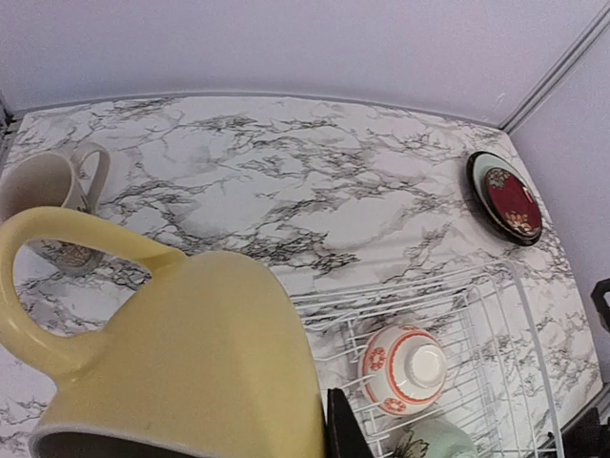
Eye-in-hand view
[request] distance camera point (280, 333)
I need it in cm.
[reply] 8.7
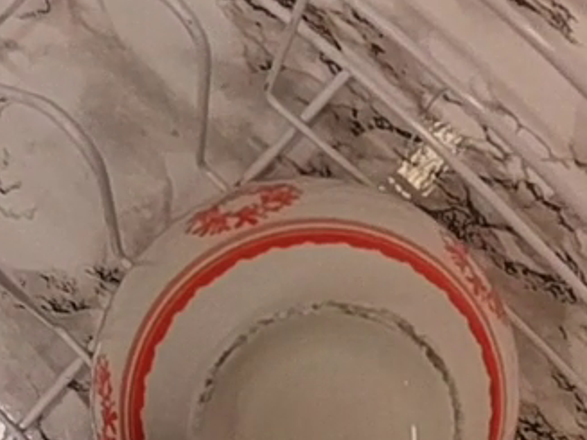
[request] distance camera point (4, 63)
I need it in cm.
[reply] 19.5
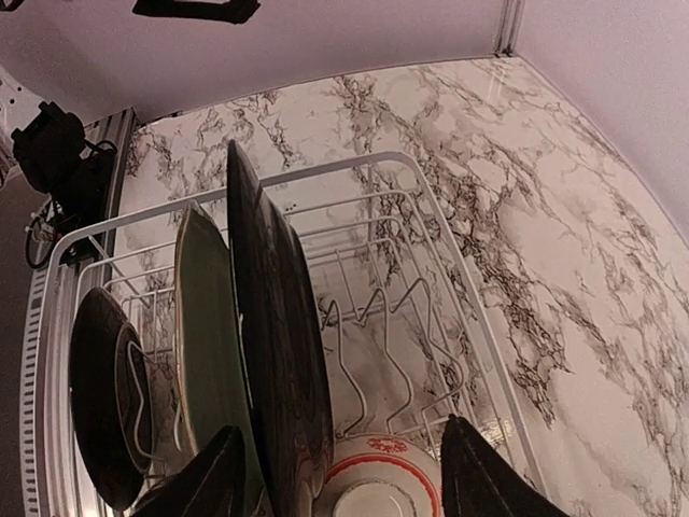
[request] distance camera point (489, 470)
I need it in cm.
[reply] 6.5
